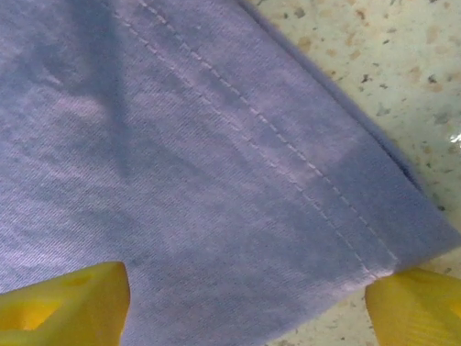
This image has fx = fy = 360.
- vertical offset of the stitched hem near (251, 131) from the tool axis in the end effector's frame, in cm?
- 3.8 centimeters up.
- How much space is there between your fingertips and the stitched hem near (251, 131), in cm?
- Approx. 3.9 centimeters.
